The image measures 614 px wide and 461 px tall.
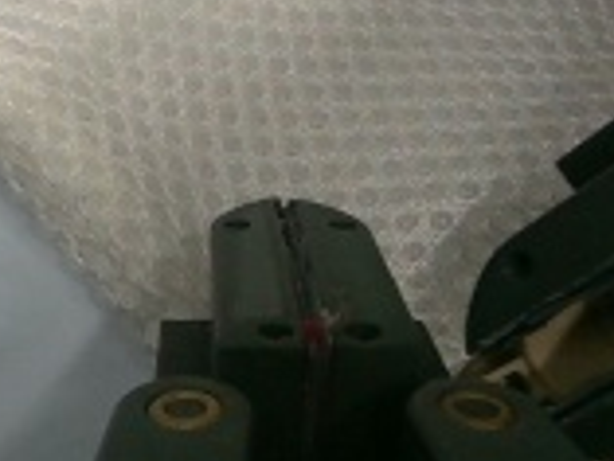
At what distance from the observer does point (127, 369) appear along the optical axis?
108 millimetres

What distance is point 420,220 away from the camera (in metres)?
0.116

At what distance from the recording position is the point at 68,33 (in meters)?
0.120

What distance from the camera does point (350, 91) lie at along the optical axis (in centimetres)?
12.4

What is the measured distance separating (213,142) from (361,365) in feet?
0.178

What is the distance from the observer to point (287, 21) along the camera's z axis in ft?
0.414

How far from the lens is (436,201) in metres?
0.118

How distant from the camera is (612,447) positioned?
0.095 m

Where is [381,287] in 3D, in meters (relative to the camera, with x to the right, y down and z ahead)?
(0.007, 0.006, 0.085)

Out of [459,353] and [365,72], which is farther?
[365,72]

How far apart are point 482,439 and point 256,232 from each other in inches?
1.52

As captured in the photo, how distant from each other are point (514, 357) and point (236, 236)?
0.036 metres

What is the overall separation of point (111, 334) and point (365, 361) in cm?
4.8

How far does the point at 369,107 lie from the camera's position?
123 mm

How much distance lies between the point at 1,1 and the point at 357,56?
2.06 inches

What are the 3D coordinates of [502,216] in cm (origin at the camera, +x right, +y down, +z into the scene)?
(2.6, -0.2, 11.9)

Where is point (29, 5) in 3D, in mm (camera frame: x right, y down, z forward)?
(-40, -33, 120)

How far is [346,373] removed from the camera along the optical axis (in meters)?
0.072
